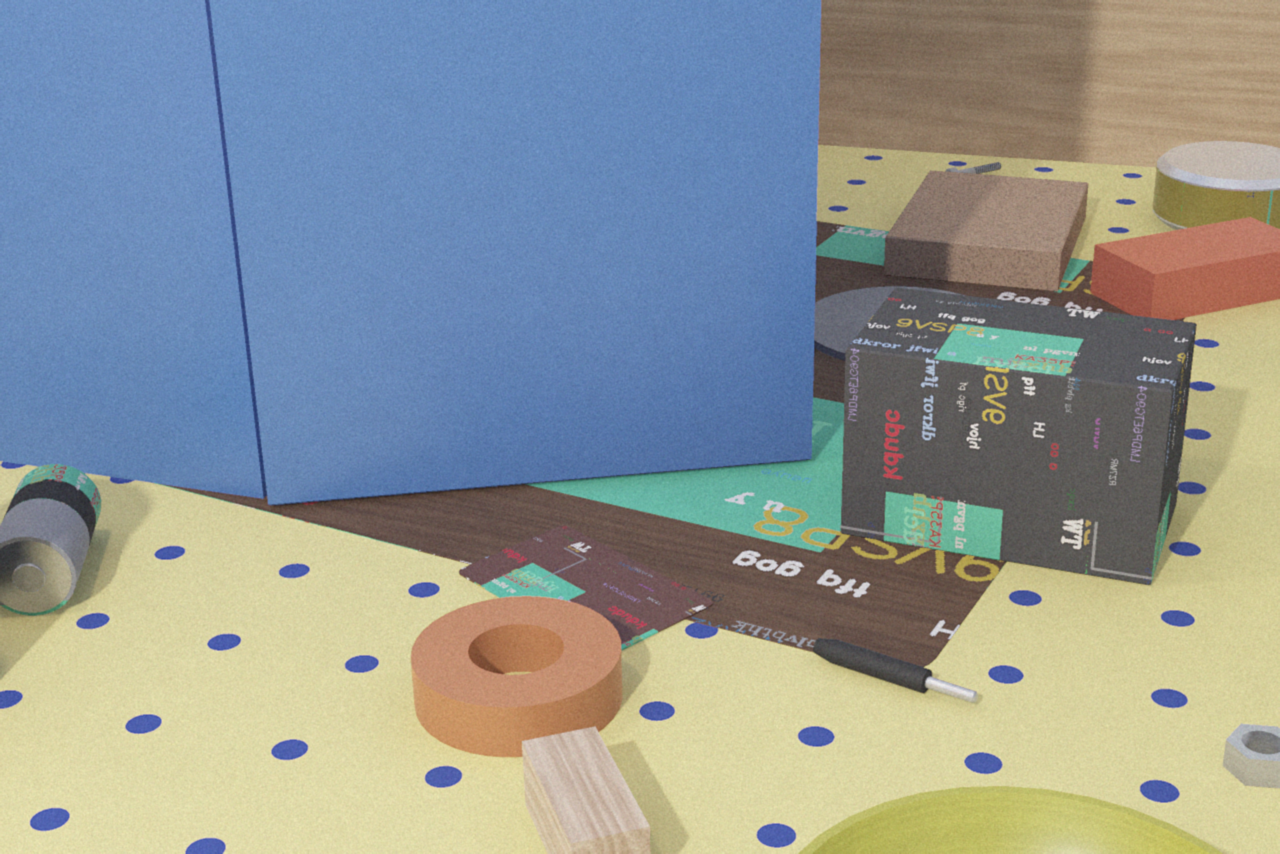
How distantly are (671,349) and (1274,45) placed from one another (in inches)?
27.55

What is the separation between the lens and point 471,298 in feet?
2.384

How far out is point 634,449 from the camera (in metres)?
0.764

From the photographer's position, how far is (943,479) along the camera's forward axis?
0.696 metres

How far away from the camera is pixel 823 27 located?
4.428ft

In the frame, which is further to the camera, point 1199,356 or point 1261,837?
point 1199,356

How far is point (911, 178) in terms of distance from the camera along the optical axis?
1145mm

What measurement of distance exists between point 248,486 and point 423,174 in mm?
155

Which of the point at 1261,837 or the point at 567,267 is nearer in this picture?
the point at 1261,837

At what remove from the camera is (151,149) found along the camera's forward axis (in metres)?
0.710

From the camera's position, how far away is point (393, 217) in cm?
70.8

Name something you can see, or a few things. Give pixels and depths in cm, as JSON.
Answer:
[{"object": "block", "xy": [1190, 269], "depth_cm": 91.3}, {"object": "can", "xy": [1217, 184], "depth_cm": 101.6}]

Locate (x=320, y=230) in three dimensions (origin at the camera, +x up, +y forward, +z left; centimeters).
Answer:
(7.5, 70.6, 12.2)

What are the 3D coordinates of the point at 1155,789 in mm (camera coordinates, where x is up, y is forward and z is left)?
(-111, 569, -159)

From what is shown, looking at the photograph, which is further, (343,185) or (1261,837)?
(343,185)

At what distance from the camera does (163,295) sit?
28.98 inches

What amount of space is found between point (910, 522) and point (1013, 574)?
0.144ft

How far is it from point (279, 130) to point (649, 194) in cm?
14.3
